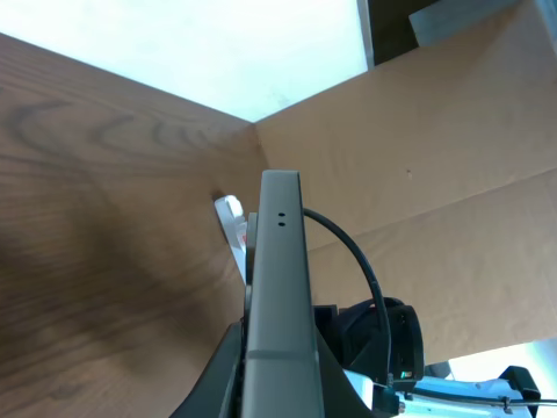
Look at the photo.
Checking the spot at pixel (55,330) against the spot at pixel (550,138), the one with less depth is the spot at pixel (55,330).
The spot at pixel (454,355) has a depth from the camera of 1.00 m.
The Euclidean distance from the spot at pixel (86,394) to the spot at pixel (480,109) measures 1.01 m.
